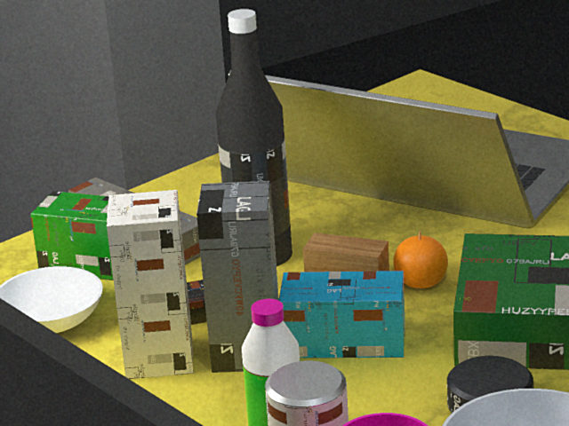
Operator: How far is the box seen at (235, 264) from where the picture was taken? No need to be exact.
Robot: 1.7 metres
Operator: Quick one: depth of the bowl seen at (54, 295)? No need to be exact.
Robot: 1.9 metres
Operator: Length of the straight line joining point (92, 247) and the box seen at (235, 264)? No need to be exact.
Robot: 0.3 metres
